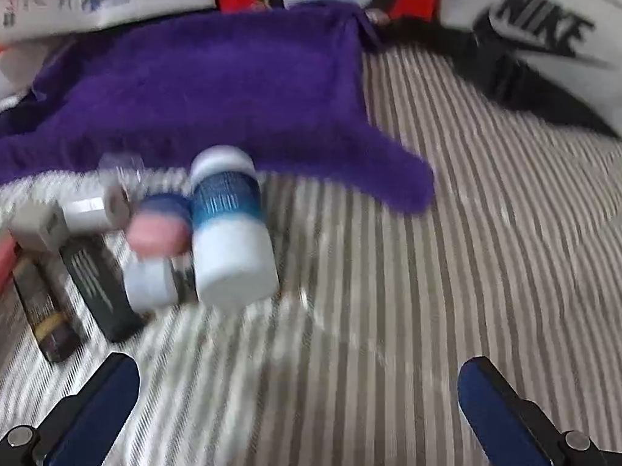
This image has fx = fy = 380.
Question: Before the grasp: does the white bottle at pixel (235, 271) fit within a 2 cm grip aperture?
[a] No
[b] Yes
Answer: [a]

